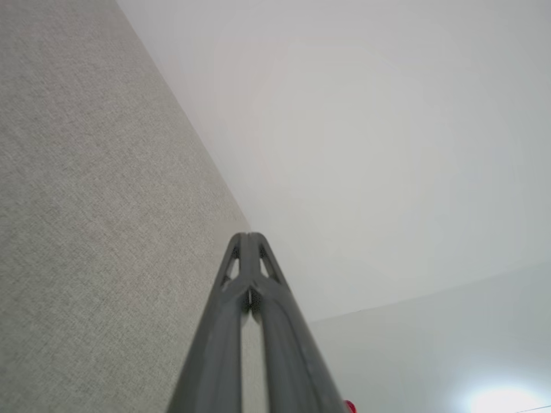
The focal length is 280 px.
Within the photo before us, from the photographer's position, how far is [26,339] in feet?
0.43

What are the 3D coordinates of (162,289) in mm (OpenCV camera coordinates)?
(-91, 67, 223)

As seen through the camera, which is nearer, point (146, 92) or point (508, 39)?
point (146, 92)

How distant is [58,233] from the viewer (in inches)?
6.33

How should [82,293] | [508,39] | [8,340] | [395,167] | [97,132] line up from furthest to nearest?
[395,167] → [508,39] → [97,132] → [82,293] → [8,340]

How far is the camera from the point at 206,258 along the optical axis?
0.29 meters

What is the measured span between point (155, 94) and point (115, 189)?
175mm

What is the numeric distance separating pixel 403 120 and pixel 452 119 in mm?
82

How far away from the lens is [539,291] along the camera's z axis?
69.8 centimetres

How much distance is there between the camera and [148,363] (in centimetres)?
19.1

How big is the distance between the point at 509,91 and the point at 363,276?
1.654 ft

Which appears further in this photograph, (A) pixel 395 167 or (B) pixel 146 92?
(A) pixel 395 167

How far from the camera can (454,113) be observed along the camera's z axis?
1.736 ft

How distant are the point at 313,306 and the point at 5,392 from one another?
0.81 m

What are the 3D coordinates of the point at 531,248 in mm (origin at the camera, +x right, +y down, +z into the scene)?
(572, 94, 664)

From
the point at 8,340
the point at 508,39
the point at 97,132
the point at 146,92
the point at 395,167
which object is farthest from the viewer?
the point at 395,167

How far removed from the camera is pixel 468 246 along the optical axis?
0.68 metres

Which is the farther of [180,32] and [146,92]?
[180,32]

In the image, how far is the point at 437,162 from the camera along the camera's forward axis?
58.7 centimetres

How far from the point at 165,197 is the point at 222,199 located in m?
0.13

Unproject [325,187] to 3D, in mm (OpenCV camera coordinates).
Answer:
(113, -44, 652)

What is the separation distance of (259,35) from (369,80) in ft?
0.71

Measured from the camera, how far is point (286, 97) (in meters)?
0.56
